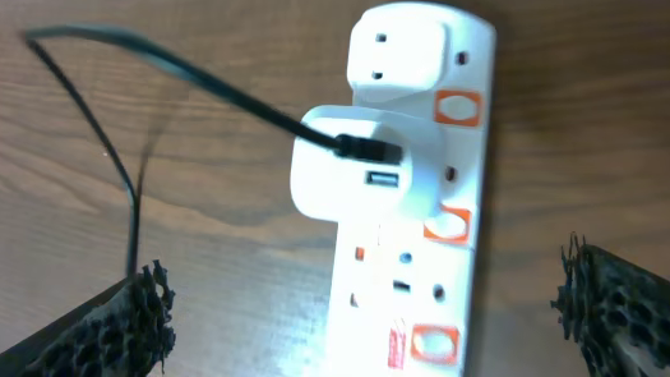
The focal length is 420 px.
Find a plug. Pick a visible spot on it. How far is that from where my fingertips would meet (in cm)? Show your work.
Where the fingertips would meet: at (347, 297), depth ≈ 9.5 cm
Plug: at (345, 189), depth ≈ 17.9 cm
Ahead = object depth - fingertip depth = 17.9 - 9.5 = 8.4 cm
Right of the fingertips ≈ -0.1 cm
Down from the fingertips ≈ -1.6 cm
Straight-line distance = √(ahead² + right² + down²) = √(8.4² + (-0.1)² + (-1.6)²) = 8.6 cm
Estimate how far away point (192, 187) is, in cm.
27.6
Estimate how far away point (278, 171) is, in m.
0.25
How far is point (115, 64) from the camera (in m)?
0.31
